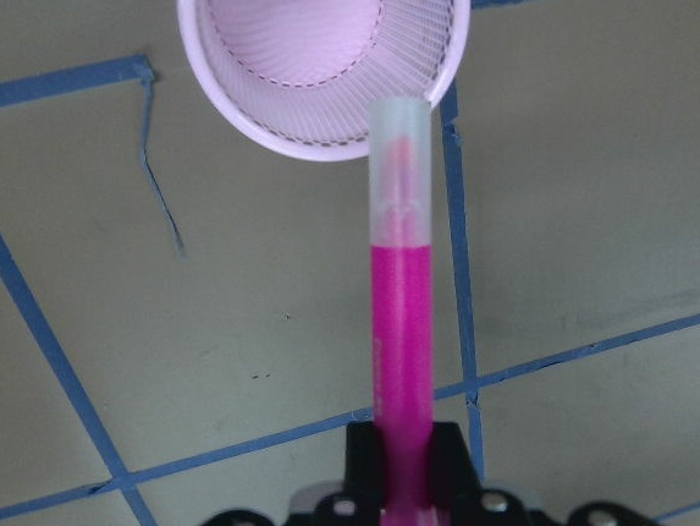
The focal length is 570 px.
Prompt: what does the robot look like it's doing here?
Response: It seems to be moving a pink marker toward a light pink basket, probably to drop it in.

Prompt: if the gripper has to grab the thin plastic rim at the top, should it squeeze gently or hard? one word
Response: Gently

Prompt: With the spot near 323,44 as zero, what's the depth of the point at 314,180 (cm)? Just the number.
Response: 4.1

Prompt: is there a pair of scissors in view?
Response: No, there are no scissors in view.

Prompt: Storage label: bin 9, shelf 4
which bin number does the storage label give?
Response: The label says bin 9.

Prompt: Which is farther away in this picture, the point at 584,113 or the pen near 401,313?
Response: point at 584,113

